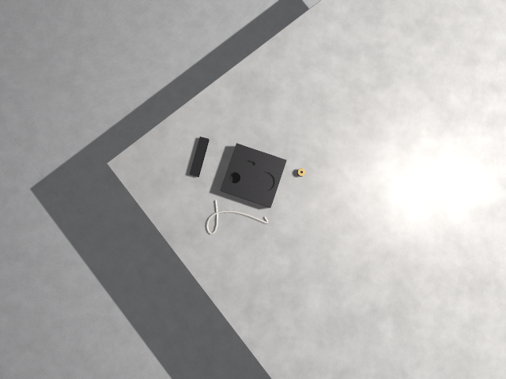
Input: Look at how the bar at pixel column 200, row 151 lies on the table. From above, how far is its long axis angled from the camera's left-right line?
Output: Approximately 75 deg.
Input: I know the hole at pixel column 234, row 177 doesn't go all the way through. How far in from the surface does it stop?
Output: Approximately 0.027m.
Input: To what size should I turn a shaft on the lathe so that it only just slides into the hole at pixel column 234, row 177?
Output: Approximately 0.028m.
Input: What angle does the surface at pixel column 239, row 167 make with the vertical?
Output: Approximately 89 deg.
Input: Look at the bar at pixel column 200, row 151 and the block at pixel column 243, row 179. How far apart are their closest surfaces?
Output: Approximately 0.069m.
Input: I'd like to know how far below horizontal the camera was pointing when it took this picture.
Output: Approximately 87 deg.
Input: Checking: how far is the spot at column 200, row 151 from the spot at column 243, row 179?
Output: Approximately 0.140m.
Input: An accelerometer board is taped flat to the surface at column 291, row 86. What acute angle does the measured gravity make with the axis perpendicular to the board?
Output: Approximately 0 deg.
